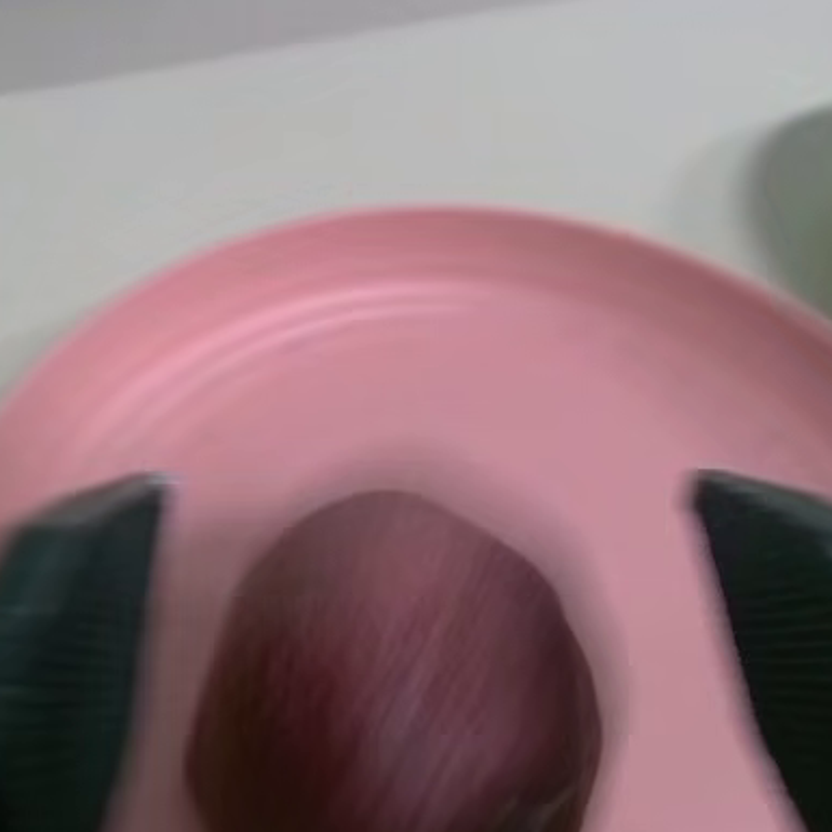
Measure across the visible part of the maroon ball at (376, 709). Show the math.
Physical span ≈ 5.1 cm
Edge pixels: (212, 665), (594, 768)
Span in pixels = √((594 - 212)² + (768 - 665)²) = 396 px
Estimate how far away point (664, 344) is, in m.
0.20
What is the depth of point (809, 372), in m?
0.18
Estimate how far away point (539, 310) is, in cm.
20.7
